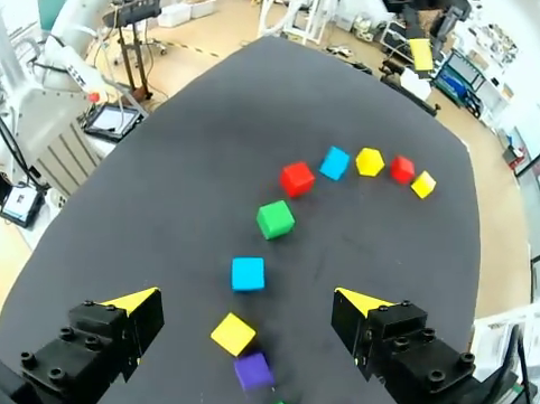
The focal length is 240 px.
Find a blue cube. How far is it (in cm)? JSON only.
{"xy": [248, 272], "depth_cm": 22.6}
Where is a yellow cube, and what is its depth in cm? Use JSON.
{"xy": [234, 334], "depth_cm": 19.6}
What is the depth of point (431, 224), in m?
0.33
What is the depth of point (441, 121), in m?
1.94
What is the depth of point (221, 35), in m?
1.99
